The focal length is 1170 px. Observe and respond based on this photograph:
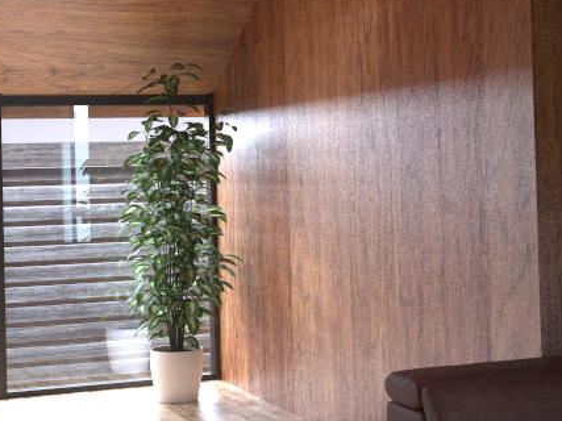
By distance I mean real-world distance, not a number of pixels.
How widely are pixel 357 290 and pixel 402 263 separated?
412 mm

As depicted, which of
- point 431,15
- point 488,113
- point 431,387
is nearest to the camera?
point 431,387

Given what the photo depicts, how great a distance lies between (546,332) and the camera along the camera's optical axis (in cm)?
363

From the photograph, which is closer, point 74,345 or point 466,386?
point 466,386

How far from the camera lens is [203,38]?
19.3 feet

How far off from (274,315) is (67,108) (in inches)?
61.6

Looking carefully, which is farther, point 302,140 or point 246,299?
point 246,299

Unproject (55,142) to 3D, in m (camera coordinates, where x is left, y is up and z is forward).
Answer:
(1.18, 0.35, 6.06)

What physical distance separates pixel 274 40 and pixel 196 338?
179 cm

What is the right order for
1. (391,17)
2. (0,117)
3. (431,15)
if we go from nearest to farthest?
(431,15), (391,17), (0,117)

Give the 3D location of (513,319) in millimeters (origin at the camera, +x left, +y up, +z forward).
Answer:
(-736, -342, 3757)

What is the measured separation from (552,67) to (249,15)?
8.06ft

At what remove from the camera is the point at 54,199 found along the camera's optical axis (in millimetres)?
6065

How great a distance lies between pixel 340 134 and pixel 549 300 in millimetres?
1500

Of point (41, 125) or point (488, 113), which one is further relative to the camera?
point (41, 125)

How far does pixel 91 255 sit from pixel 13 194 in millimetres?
525

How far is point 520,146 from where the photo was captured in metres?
3.68

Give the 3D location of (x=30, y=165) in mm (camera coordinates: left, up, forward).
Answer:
(1300, 236, 6013)

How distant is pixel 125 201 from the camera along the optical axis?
6215 millimetres

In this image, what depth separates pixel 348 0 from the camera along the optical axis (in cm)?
476

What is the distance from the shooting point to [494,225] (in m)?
3.84

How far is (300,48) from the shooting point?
523 cm

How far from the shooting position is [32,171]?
6.02 metres
